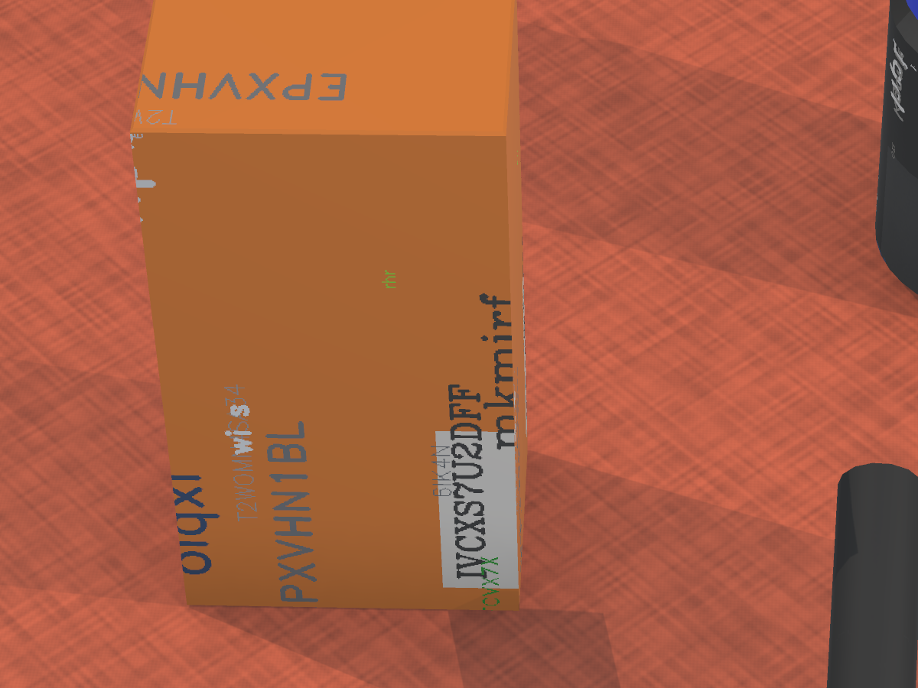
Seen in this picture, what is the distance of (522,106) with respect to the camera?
3.793ft

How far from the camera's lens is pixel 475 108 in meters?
0.89

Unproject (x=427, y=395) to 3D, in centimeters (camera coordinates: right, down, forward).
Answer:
(-0.8, 1.3, 94.4)

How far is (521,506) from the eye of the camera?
1.00 meters

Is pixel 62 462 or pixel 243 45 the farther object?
pixel 62 462

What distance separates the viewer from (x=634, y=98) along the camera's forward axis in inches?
45.56

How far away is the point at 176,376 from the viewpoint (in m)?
0.94

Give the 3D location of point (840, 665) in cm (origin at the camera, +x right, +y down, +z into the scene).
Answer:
(9.4, 8.0, 90.2)

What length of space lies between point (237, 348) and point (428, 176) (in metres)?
0.08

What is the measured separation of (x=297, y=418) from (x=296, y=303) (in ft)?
0.14

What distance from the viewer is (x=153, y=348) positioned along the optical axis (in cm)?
108.1

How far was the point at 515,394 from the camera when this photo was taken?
955mm

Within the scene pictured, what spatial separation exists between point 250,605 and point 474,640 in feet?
0.21

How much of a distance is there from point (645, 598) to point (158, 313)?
6.56 inches

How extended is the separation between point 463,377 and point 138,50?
0.28 m

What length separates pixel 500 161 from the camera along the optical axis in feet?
2.91

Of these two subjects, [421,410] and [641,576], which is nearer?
[421,410]

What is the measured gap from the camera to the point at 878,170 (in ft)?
3.70

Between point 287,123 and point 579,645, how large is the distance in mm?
187

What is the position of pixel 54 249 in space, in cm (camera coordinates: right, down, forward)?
(-12.3, -2.9, 111.4)

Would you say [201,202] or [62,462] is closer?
[201,202]
